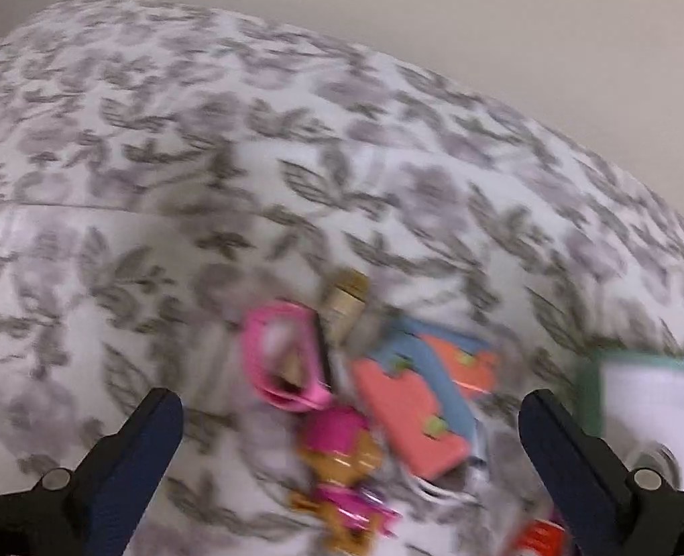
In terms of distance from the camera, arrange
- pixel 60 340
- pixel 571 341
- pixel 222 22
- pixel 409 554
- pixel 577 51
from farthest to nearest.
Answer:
pixel 222 22 → pixel 577 51 → pixel 571 341 → pixel 60 340 → pixel 409 554

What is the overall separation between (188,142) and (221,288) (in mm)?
144

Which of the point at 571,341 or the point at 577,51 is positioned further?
the point at 577,51

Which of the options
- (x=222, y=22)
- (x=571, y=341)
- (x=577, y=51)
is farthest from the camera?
(x=222, y=22)

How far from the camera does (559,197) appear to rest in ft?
1.101

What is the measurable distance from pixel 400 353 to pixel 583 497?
0.460 ft

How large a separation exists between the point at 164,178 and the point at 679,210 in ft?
1.834

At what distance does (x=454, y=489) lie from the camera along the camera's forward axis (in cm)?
19.3

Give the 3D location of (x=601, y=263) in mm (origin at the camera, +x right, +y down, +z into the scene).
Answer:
(225, -13, 306)

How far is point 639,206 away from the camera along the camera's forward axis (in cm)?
35.5

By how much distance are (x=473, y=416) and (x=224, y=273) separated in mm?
174

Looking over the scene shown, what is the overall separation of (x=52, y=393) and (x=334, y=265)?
205 mm

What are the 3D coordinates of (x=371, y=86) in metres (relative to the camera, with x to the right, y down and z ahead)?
(0.029, -0.190, 0.378)

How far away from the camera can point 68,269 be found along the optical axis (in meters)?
0.245

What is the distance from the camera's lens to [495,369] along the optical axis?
25.1cm

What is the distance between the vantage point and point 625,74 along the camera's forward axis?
12.29 inches

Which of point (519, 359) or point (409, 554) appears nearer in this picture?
point (409, 554)

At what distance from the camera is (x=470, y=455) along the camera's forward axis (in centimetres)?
19.2

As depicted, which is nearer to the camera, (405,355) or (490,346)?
(405,355)

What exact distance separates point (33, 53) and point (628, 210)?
75.4cm

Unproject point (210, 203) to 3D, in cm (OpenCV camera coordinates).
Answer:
(-9.6, -5.4, 28.7)

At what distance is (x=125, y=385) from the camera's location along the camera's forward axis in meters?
0.217

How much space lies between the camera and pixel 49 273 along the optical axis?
0.790 feet
